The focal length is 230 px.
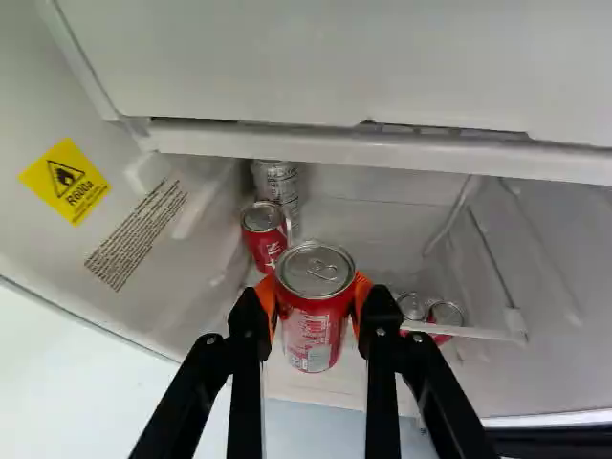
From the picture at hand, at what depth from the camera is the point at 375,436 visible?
0.08 m

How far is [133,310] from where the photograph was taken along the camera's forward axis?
15.9 centimetres

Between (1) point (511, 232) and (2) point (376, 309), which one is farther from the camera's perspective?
(1) point (511, 232)

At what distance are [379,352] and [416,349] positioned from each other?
20 millimetres

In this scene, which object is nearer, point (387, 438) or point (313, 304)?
point (387, 438)

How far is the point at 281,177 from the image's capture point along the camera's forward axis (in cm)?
30.1

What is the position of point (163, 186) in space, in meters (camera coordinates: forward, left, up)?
(0.175, 0.117, 0.040)

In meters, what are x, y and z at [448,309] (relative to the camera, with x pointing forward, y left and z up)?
(0.372, -0.218, -0.115)

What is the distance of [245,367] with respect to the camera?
107 mm

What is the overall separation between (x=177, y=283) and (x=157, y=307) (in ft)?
0.09

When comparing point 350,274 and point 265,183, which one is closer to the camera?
point 350,274

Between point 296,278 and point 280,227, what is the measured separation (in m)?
0.15

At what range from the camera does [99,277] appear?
0.13 m

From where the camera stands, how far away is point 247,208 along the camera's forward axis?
29.6 centimetres

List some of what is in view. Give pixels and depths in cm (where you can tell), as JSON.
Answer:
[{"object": "silver can", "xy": [277, 185], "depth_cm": 30.6}, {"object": "red can", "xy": [314, 321], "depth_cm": 15.9}, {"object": "yellow label", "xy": [64, 183]}, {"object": "white rack", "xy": [469, 332], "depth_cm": 27.4}]

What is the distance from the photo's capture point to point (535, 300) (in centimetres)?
27.2

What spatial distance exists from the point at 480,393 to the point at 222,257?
442mm

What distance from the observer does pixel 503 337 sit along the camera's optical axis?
28.0cm
